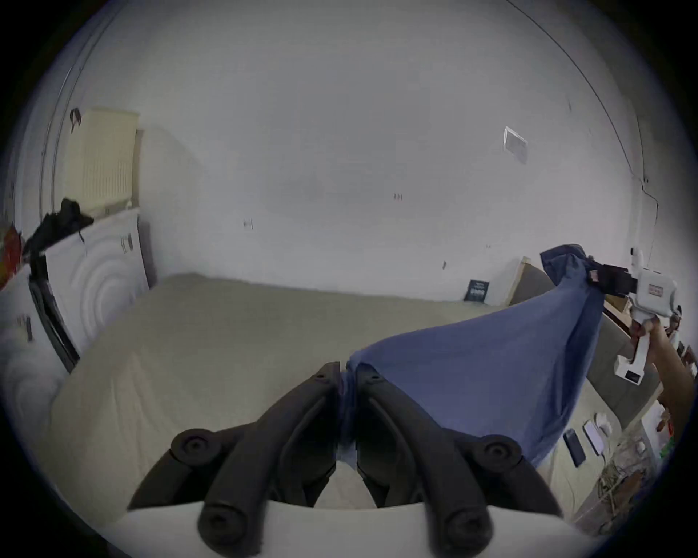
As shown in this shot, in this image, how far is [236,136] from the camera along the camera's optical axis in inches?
25.31

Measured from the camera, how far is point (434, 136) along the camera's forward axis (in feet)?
2.39

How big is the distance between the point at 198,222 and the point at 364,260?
2.666 ft

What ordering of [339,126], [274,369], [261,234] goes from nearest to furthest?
[274,369]
[339,126]
[261,234]

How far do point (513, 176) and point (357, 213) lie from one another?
3.095 feet

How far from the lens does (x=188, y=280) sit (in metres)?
0.77

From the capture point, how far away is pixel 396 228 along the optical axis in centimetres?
89.7

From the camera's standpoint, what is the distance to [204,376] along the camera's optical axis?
1.301 ft

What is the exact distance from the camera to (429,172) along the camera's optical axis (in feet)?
2.63

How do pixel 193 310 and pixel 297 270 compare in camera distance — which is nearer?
pixel 193 310

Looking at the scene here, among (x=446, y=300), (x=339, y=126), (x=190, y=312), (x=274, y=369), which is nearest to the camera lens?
(x=274, y=369)

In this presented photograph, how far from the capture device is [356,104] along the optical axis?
64.7 cm

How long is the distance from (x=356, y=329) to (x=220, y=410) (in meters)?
0.50

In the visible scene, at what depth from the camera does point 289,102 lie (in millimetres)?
612

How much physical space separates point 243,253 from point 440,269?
3.209 ft

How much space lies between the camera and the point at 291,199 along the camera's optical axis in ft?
2.61

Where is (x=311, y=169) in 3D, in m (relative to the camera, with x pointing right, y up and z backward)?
(-0.155, 0.451, -0.753)

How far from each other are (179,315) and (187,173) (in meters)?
0.63

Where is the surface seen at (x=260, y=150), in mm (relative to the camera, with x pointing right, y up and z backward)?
(-364, 532, -689)

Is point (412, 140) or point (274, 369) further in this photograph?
point (412, 140)

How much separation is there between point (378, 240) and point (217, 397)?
83.3cm

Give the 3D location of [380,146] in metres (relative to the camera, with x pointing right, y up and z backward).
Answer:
(0.130, 0.556, -0.738)

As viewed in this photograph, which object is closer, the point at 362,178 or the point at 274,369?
the point at 274,369
